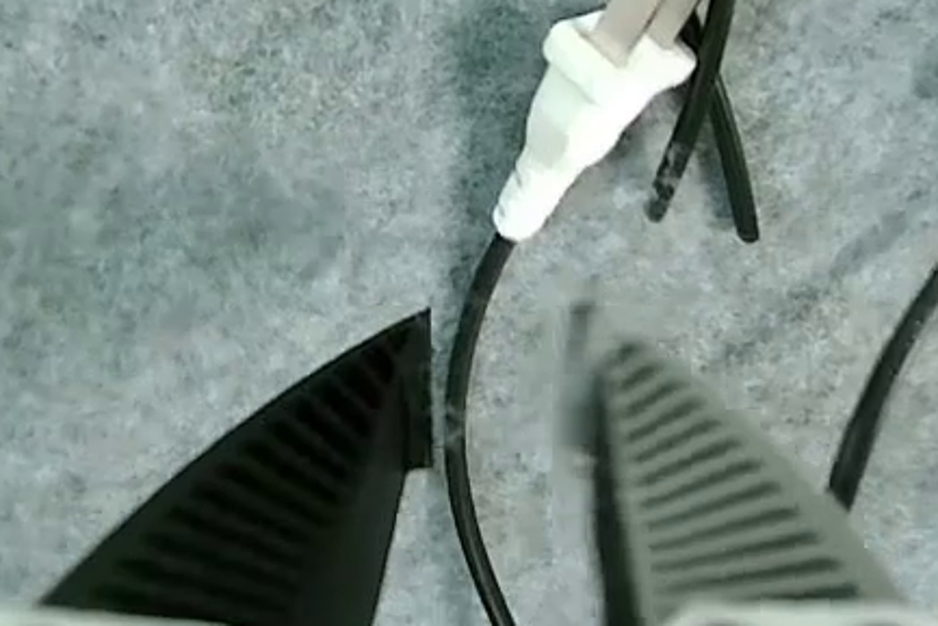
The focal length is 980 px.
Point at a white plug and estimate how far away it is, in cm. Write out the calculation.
Position in the image: (616, 55)
Edges: (549, 37), (634, 121)
Size in the image = √((634 − 549)² + (121 − 37)²) = 120 px
True size ≈ 1.7 cm
Distance = focal length × true size / size in the image = 980 × 1.7 / 120 = 13.9 cm
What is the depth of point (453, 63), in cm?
14.7
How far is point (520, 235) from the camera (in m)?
0.161
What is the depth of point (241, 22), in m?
0.141
